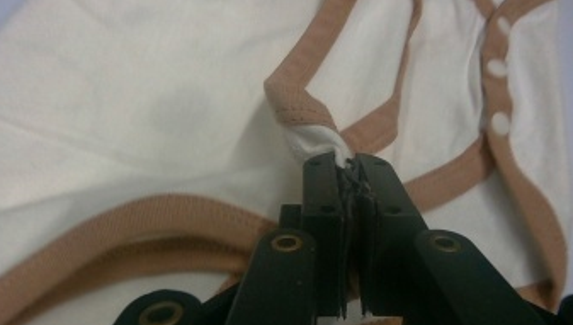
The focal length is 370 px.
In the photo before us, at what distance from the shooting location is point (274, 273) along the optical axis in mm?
64

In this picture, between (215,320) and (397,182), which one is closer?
(215,320)

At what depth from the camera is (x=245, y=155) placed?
13.3cm

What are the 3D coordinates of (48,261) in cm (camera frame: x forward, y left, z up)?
(9.2, 5.7, -2.4)

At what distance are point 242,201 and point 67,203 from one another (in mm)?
62

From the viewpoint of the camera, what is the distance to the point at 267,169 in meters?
0.12

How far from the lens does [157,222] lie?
9.7 cm

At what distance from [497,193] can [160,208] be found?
111mm

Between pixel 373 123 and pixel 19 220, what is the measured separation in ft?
0.41

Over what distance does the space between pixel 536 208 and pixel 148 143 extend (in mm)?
138

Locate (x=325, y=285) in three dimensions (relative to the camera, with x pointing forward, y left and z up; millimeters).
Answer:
(79, -9, -27)

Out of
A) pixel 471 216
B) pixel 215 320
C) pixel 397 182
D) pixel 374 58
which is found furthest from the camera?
pixel 374 58

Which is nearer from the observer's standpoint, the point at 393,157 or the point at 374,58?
the point at 393,157

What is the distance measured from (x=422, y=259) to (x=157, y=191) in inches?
3.59

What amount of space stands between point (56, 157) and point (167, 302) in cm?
9.6

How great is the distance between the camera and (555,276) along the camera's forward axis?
11.0 centimetres

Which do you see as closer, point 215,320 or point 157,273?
point 215,320

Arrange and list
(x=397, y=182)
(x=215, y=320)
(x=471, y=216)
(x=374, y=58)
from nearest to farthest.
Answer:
(x=215, y=320) → (x=397, y=182) → (x=471, y=216) → (x=374, y=58)

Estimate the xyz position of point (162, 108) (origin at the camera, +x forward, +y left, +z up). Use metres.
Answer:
(0.143, 0.047, 0.020)

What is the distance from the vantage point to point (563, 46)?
0.16 metres

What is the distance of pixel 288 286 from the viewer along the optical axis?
61mm

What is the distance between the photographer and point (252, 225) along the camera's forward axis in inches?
3.81

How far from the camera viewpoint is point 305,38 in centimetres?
15.5
